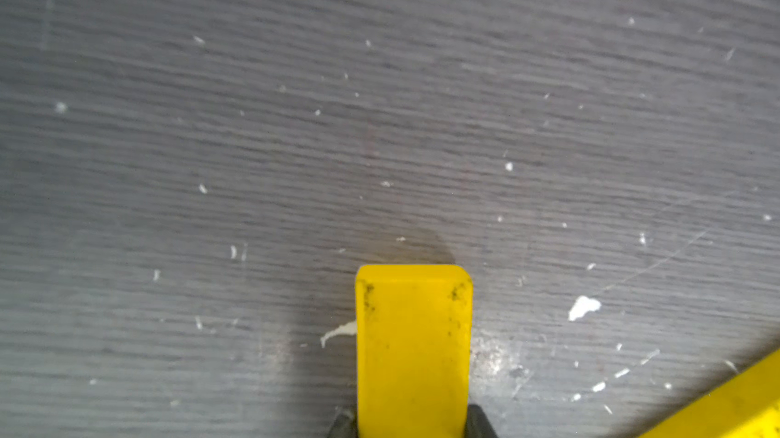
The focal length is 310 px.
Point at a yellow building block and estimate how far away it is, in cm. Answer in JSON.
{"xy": [435, 307], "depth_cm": 7.0}
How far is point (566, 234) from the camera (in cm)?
9.1
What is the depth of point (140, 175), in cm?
7.6
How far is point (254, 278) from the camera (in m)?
0.084
